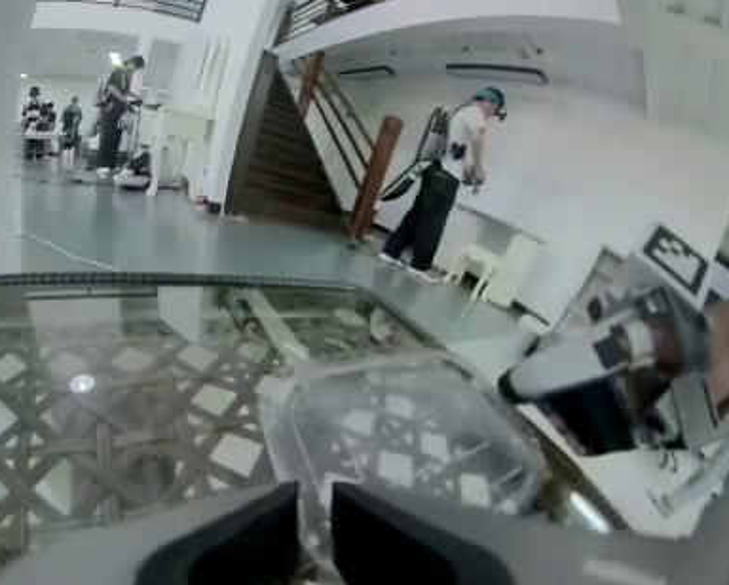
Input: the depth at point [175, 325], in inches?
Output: 7.2 in
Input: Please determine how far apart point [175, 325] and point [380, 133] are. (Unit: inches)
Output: 119.0 in
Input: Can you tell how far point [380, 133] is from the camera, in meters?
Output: 2.745 m
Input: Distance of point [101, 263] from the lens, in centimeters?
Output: 80.9 cm
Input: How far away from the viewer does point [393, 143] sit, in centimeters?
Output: 277.0 cm
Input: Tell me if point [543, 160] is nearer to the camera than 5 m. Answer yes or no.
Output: yes
